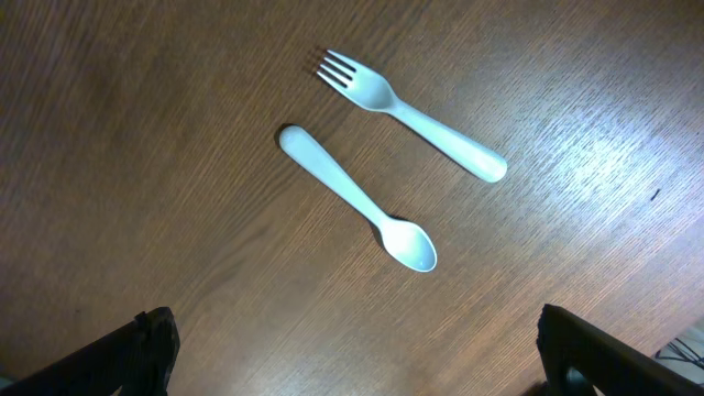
**Question:** Under 20 cm from the camera, the point at (463, 367)? Return a boolean.
**Answer:** False

**Question:** distance from camera to the point at (561, 33)?
**Answer:** 24.7 cm.

**Question:** Tell me which of the point at (314, 31) and the point at (317, 304) is more distant from the lens.
**Answer:** The point at (317, 304).

**Question:** Estimate depth: the point at (479, 254).
**Answer:** 30.5 cm.

**Question:** i need the depth for the point at (675, 281)
**Answer:** 31.8 cm.

**Question:** Could you estimate how far the point at (540, 142) is from the camera?
**Answer:** 27.3 cm.

**Question:** What's the 3D distance the point at (540, 142) to the point at (675, 281)?
**Answer:** 19.3 cm.

